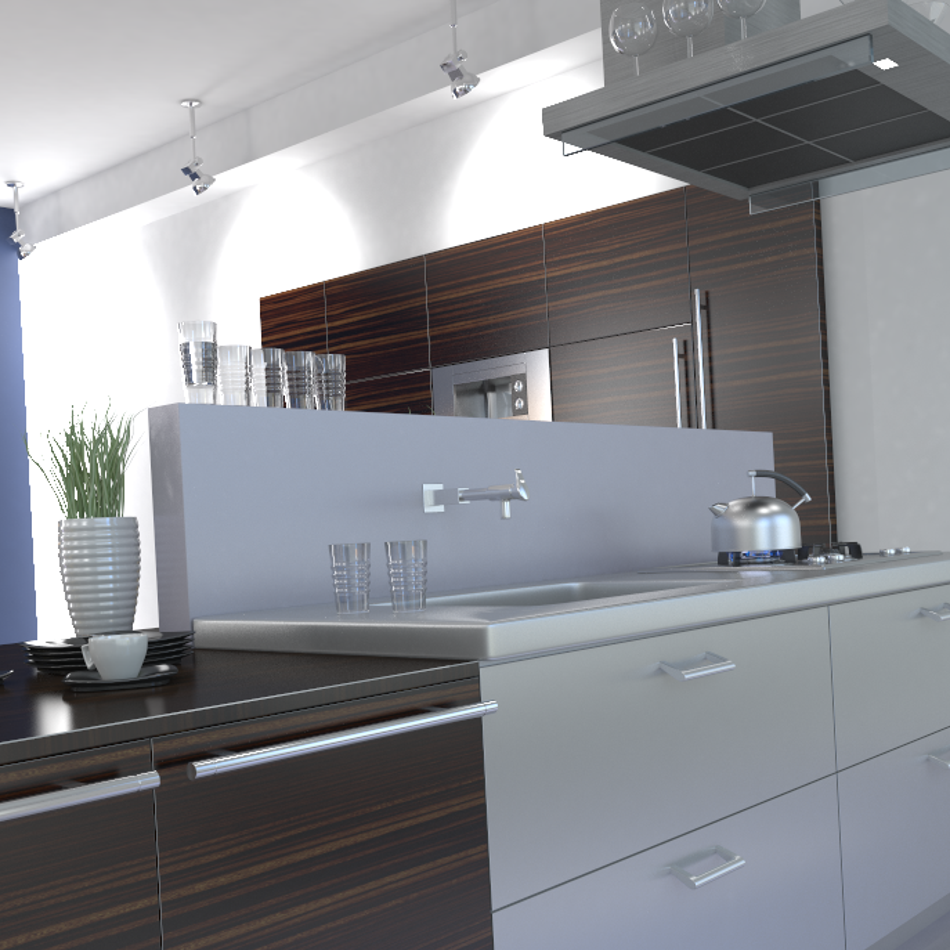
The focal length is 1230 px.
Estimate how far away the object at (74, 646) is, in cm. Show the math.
Edges: (24, 646), (193, 644)
Physical size ≈ 26.9 cm
Size in pixels = sqrt((193 - 24)^2 + (646 - 644)^2) = 169 px
Distance from the camera = focal length * physical size / size in pixels = 1230 * 26.9 / 169 = 195.8 cm
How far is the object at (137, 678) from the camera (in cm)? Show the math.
Edges: (64, 678), (178, 668)
Physical size ≈ 15.7 cm
Size in pixels = sqrt((178 - 64)^2 + (678 - 668)^2) = 114 px
Distance from the camera = focal length * physical size / size in pixels = 1230 * 15.7 / 114 = 169.4 cm
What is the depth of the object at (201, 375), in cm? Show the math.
Edges: (198, 340), (198, 402)
Physical size ≈ 11.8 cm
Size in pixels = 402 - 340 = 62 px
Distance from the camera = focal length * physical size / size in pixels = 1230 * 11.8 / 62 = 234.1 cm
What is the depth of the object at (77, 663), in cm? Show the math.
Edges: (31, 664), (185, 654)
Physical size ≈ 24.6 cm
Size in pixels = sqrt((185 - 31)^2 + (664 - 654)^2) = 154 px
Distance from the camera = focal length * physical size / size in pixels = 1230 * 24.6 / 154 = 196.5 cm
